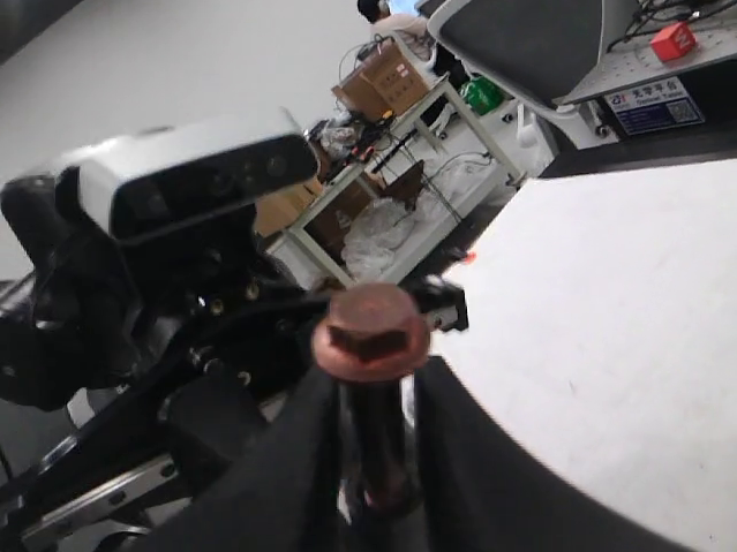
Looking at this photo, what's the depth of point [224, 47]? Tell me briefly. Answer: The depth is 3.45m.
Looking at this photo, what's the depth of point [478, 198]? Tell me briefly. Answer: The depth is 2.82m.
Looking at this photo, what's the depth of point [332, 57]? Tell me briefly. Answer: The depth is 3.56m.
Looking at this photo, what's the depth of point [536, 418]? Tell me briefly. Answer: The depth is 0.48m.
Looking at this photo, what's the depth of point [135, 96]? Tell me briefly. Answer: The depth is 3.39m.
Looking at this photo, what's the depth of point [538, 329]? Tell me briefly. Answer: The depth is 0.56m.
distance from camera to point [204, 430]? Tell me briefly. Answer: It's about 0.18m away.
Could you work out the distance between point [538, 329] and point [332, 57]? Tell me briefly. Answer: Just about 3.35m.
